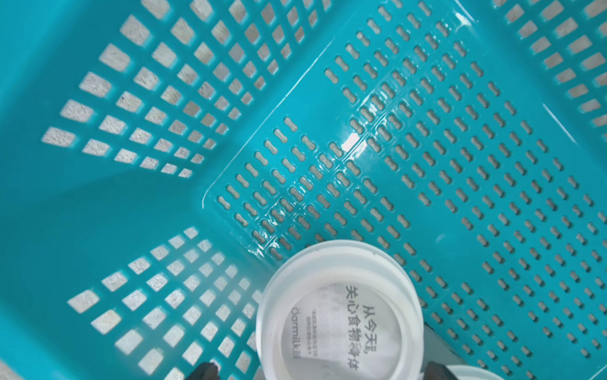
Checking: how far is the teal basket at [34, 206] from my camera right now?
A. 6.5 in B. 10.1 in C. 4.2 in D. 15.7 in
C.

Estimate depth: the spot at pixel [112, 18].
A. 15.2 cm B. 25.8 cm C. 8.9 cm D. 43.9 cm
C.

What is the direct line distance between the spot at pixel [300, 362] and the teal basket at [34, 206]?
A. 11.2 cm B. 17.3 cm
A.

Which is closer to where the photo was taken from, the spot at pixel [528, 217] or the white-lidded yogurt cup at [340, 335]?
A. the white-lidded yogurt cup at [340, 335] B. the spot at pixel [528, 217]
A.

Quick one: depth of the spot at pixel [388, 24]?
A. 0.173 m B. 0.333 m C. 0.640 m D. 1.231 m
A.

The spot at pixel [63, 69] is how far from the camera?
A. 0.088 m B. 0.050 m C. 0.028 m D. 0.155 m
A.

